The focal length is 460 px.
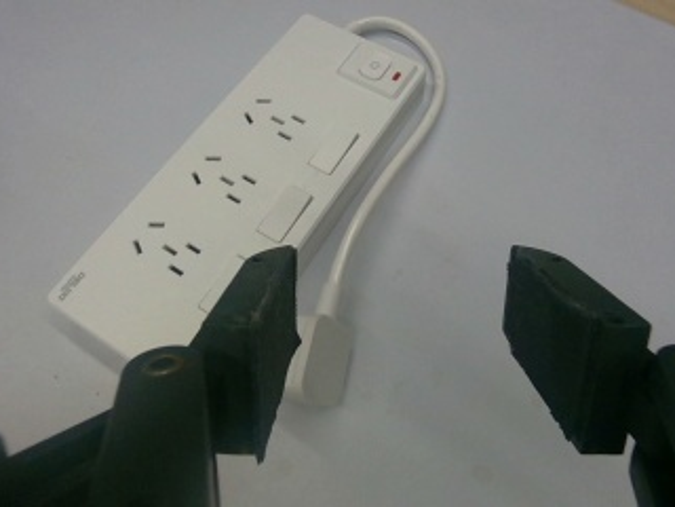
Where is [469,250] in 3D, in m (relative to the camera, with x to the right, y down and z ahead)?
(0.069, -0.002, 0.236)

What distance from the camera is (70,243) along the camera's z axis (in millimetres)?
247

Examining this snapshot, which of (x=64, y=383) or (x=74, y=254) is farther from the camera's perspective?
(x=74, y=254)

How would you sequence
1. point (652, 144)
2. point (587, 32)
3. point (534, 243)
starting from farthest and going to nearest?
point (587, 32) → point (652, 144) → point (534, 243)

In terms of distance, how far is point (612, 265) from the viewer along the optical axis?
230mm

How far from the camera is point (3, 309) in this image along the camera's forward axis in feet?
0.767

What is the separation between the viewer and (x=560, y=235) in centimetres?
23.7

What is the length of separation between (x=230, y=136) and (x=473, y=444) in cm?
19.0

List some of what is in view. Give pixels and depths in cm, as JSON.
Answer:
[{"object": "plug", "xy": [328, 358], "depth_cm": 19.4}, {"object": "strip", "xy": [230, 180], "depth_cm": 22.9}]

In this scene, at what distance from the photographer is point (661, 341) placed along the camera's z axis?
213 mm

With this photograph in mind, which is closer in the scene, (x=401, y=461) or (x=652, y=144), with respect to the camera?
(x=401, y=461)

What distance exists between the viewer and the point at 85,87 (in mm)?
291

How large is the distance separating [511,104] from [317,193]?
0.455ft

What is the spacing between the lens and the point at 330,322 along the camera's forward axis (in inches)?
7.69

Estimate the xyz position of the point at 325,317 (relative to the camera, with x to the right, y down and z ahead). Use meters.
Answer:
(-0.005, 0.027, 0.192)

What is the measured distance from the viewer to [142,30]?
1.015ft

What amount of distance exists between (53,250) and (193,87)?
0.124 m

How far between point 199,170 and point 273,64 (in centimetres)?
7.7
